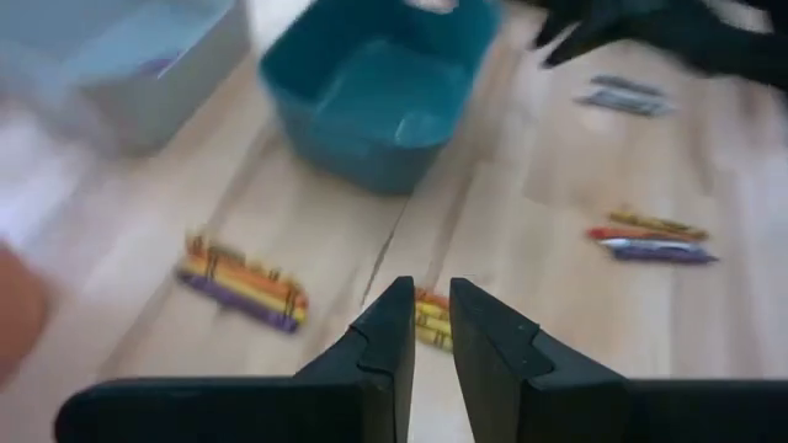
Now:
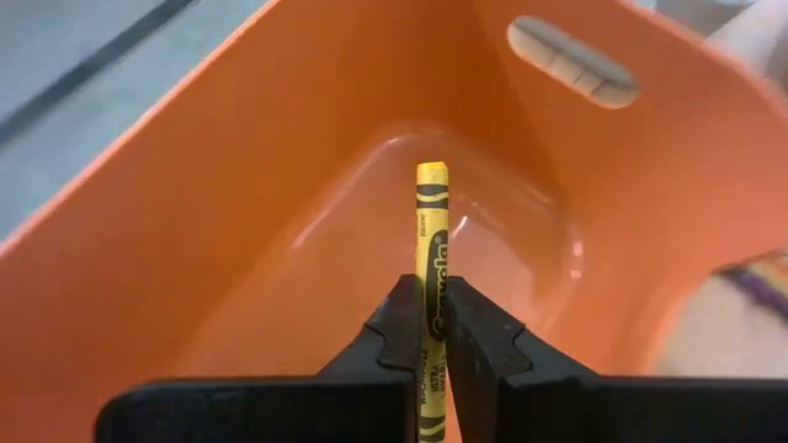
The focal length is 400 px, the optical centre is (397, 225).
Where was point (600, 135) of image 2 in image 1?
out of view
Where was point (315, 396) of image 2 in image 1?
on the gripper
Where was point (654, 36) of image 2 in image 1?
out of view
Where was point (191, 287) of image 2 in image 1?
out of view
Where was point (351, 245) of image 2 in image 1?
out of view
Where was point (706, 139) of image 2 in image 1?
out of view
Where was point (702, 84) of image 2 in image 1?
out of view
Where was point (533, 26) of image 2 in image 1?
out of view
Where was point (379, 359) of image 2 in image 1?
on the gripper
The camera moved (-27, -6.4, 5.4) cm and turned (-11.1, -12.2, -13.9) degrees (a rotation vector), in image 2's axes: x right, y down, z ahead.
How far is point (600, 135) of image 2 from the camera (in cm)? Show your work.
Match in image 1: out of view, so can't triangulate
Depth ≈ 18.6 cm
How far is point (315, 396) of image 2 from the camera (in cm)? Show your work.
Match in image 1: it moves with the camera, so can't triangulate
Depth ≈ 3.5 cm
